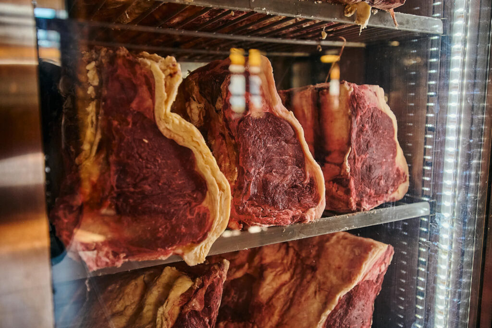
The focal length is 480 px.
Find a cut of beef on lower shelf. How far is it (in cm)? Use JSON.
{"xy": [134, 166], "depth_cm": 52.9}
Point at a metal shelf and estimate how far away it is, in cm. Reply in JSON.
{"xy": [262, 237], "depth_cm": 62.1}
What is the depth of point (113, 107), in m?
0.52
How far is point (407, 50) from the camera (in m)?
0.77
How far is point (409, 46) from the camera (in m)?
0.77
